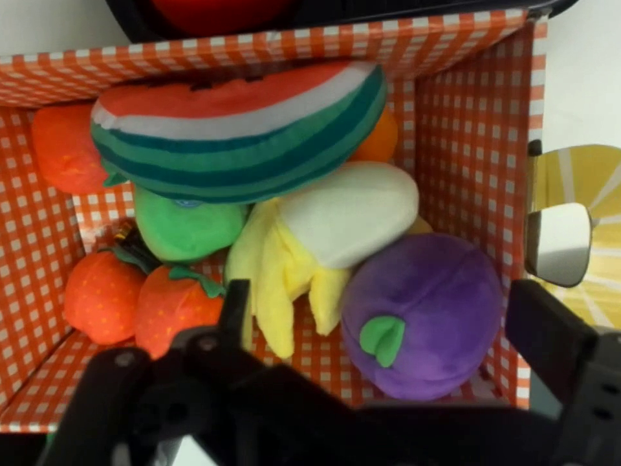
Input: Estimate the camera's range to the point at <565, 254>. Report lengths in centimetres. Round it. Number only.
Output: 31
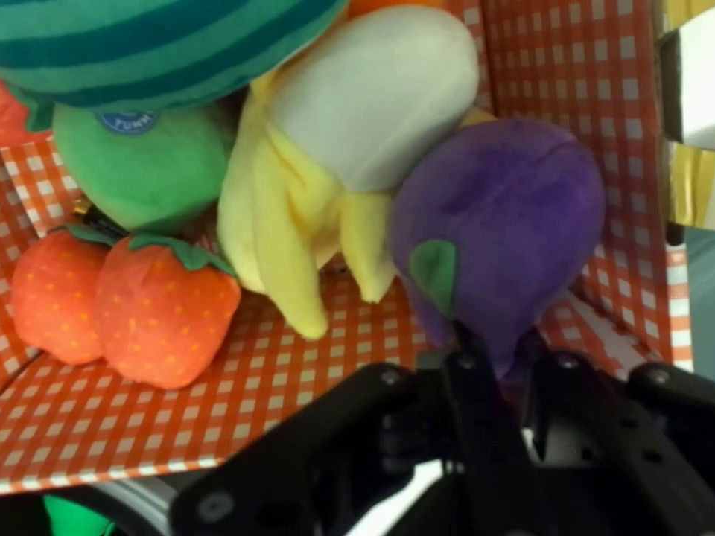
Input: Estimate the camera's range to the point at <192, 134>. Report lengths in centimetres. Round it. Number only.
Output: 18
